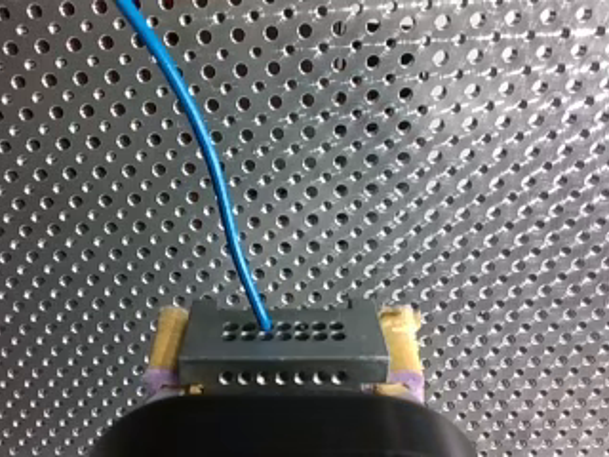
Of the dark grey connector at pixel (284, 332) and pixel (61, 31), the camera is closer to the dark grey connector at pixel (284, 332).
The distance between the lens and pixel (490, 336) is 425 millimeters.
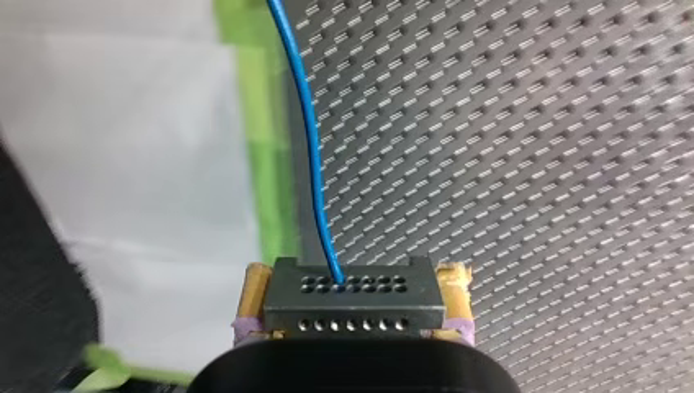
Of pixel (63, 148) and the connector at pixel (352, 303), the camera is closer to the connector at pixel (352, 303).
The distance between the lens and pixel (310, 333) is 111 millimeters.
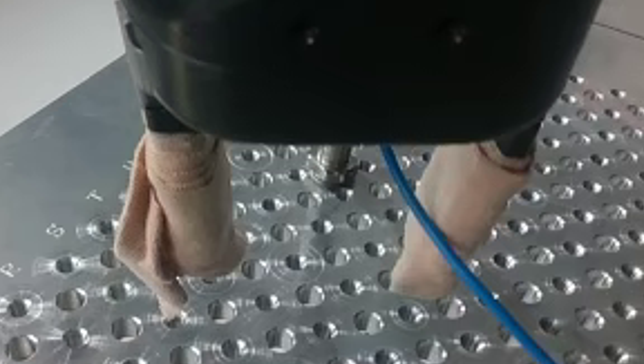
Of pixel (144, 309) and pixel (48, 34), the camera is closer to pixel (144, 309).
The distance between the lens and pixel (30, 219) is 221 millimeters.
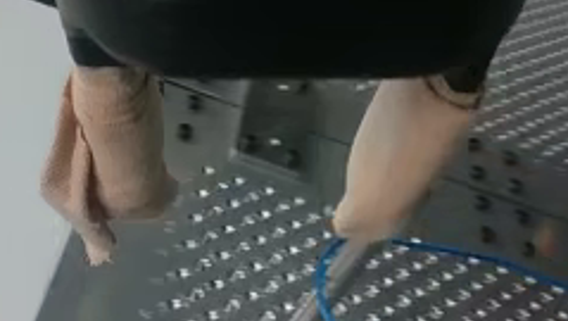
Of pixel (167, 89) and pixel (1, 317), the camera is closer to pixel (1, 317).
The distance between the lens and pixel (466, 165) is 545 millimeters.
